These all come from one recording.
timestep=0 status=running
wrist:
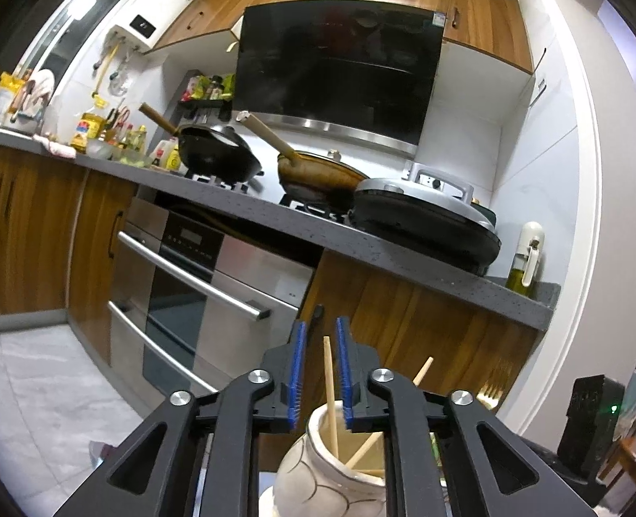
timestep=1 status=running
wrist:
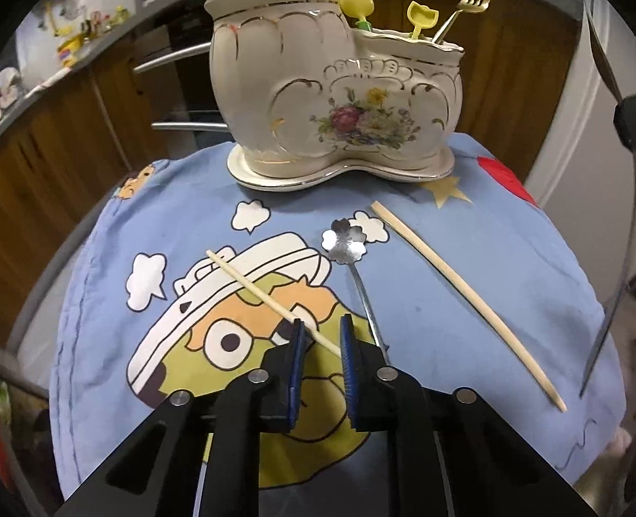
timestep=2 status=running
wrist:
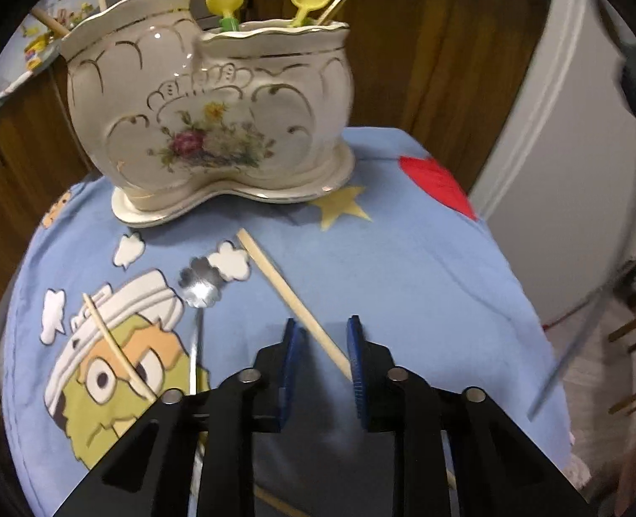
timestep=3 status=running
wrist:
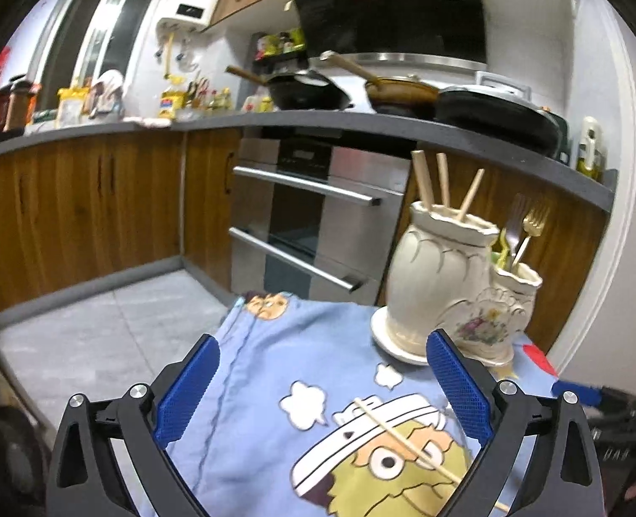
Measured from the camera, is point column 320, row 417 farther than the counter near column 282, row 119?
No.
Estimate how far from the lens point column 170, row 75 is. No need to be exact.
1135 mm.
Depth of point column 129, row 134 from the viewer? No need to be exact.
794 mm.
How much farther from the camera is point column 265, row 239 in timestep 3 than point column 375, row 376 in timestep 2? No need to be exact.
731 mm.
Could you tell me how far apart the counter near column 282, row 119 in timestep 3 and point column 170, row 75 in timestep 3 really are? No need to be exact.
1256 mm.
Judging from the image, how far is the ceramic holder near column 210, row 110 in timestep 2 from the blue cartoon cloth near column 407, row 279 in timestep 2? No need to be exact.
142 mm.
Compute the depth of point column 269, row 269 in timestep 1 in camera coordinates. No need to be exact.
153 mm.
